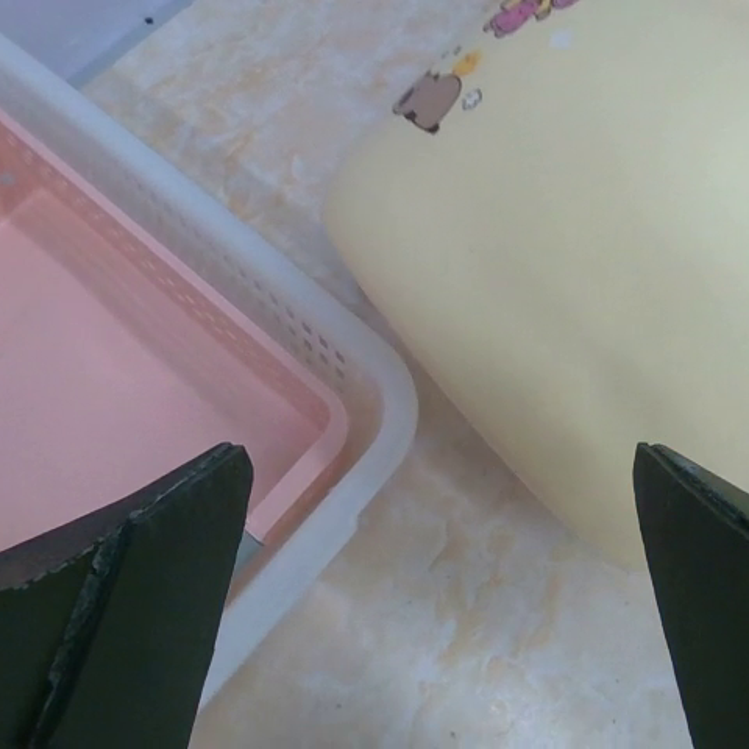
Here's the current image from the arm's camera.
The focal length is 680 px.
8 cm forward along the gripper axis — would that still leave it short of the pink container located at (11, 362)?
Options: No | Yes
Yes
Measure the sideways offset of the pink container located at (11, 362) from the jaws.
Options: left 24.5 cm | right 24.5 cm
left 24.5 cm
